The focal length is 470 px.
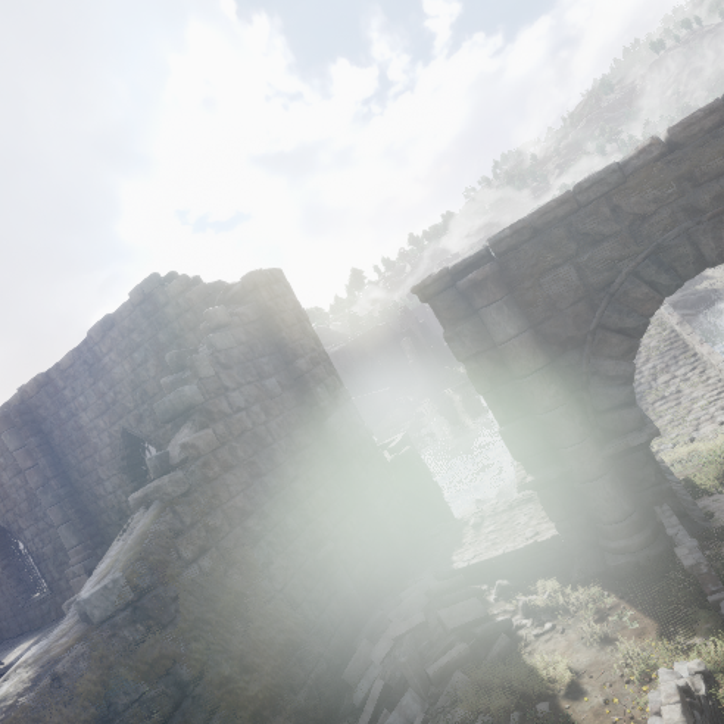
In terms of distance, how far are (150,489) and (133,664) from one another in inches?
86.6

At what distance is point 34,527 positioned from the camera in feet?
53.4

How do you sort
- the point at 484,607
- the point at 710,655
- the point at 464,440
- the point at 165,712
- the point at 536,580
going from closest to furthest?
the point at 710,655, the point at 165,712, the point at 484,607, the point at 536,580, the point at 464,440

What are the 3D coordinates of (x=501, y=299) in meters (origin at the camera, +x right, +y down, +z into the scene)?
(2.18, -0.98, 7.29)

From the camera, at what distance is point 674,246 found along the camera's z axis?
663 centimetres

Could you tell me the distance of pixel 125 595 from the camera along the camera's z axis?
590 centimetres

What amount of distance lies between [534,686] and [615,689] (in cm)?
90

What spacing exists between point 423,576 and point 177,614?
4.80 meters

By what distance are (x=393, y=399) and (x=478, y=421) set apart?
1081 cm

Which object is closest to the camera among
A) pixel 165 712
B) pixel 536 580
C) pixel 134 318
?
pixel 165 712

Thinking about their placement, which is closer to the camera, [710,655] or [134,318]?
[710,655]

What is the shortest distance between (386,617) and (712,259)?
770 cm

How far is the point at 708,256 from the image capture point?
21.4 feet

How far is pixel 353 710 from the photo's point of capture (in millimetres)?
7226

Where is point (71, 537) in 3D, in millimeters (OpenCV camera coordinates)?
(-8853, 5364, 14719)

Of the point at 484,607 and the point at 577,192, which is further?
the point at 484,607

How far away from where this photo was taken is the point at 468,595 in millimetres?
8024

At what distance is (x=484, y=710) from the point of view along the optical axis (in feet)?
19.1

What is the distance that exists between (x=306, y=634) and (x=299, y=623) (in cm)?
22

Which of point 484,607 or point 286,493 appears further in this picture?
point 286,493

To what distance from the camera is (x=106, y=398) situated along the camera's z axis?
44.0 feet

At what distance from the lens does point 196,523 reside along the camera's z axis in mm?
7095

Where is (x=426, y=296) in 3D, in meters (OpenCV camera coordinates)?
(1.08, -1.10, 7.87)
